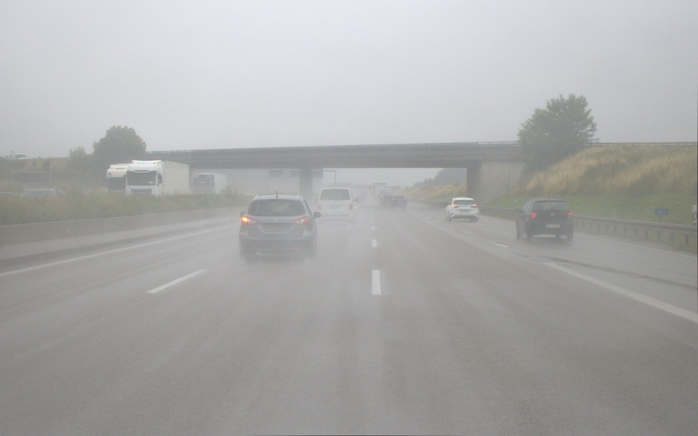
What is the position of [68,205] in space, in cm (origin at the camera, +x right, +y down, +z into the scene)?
(-770, -22, 3450)

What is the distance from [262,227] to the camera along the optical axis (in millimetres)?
26936

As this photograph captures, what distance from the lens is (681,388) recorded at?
385 inches

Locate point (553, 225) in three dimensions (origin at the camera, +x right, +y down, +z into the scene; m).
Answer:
(7.02, 0.39, 42.27)

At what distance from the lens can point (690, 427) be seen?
813 cm

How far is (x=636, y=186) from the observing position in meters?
73.6

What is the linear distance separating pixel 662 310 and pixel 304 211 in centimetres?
1181

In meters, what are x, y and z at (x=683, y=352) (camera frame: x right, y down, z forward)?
(3.27, 1.34, 12.09)

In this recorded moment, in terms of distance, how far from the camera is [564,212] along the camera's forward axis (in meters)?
42.3

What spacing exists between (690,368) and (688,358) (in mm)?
518

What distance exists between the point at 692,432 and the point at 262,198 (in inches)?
768

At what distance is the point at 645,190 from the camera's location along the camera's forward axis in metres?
68.8

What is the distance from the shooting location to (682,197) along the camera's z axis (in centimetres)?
5916

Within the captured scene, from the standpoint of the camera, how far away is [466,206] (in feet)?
241

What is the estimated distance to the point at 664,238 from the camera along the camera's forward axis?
45.8m
